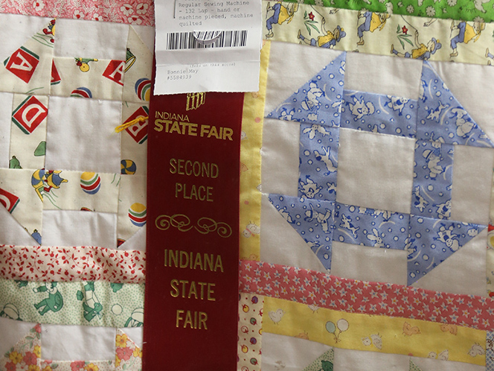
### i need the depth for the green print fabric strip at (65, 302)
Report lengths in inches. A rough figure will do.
Around 24 inches.

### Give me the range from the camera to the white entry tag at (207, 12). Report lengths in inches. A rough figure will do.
Around 22 inches.

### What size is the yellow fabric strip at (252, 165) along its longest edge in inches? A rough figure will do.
Around 5 inches.

